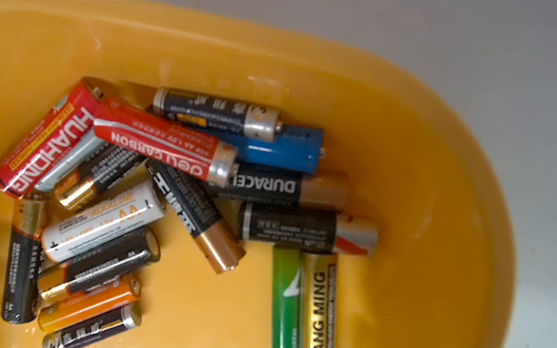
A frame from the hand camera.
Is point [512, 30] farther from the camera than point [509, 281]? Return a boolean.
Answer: true
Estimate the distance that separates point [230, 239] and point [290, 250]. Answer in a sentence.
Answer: The straight-line distance between point [230, 239] and point [290, 250] is 0.023 metres.
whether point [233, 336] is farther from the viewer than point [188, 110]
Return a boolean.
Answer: true
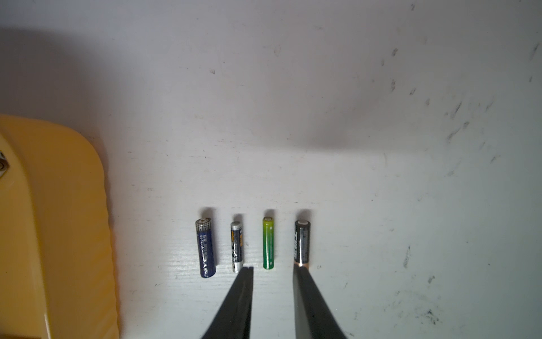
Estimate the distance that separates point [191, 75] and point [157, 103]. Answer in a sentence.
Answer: The straight-line distance between point [191, 75] and point [157, 103] is 0.036 metres.
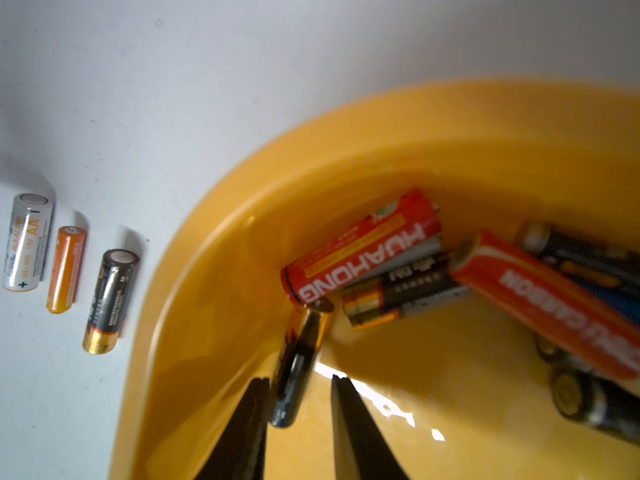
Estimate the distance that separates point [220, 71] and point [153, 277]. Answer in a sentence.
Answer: The straight-line distance between point [220, 71] and point [153, 277] is 0.088 metres.
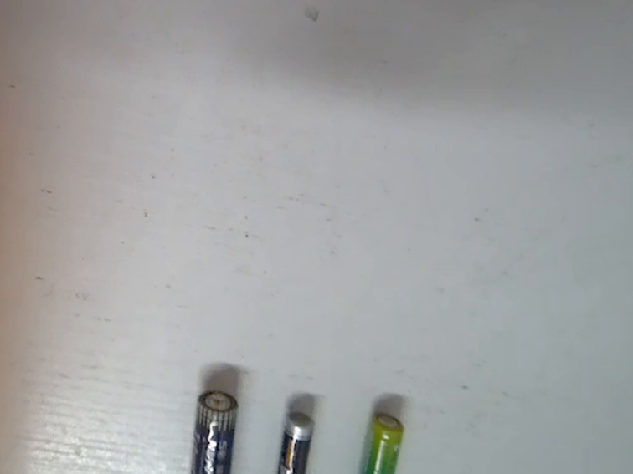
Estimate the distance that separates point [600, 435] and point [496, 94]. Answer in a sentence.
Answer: The straight-line distance between point [600, 435] and point [496, 94] is 0.115 metres.
